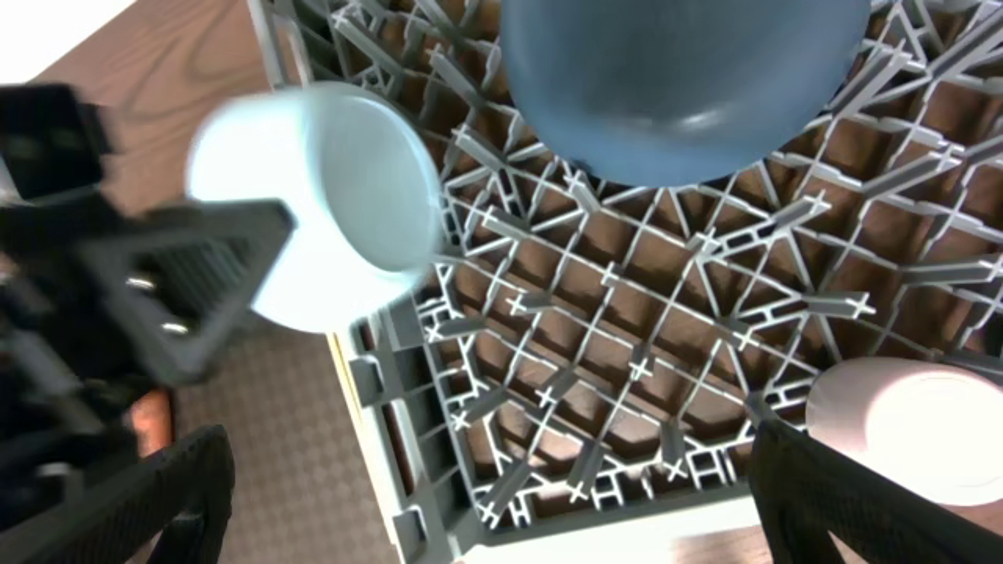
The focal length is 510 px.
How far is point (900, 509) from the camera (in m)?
0.061
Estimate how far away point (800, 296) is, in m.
0.310
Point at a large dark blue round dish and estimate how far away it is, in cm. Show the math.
Pixel: (666, 86)
Endpoints: (513, 93), (834, 93)
Size in the image = 834 - 513 = 321 px
True size ≈ 16.6 cm
Depth = focal length * true size / size in the image = 510 * 16.6 / 321 = 26.4 cm
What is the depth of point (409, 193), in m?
0.230
